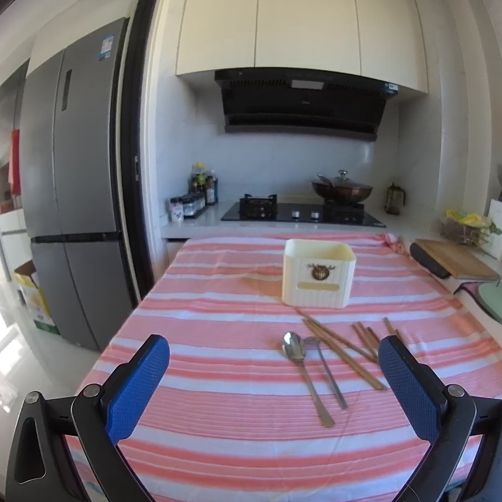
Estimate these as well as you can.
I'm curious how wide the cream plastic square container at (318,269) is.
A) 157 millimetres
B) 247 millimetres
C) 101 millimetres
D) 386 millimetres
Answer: A
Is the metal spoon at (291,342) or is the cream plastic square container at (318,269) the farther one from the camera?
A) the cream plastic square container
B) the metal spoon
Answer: A
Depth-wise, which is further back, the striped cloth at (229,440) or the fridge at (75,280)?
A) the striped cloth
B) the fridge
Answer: B
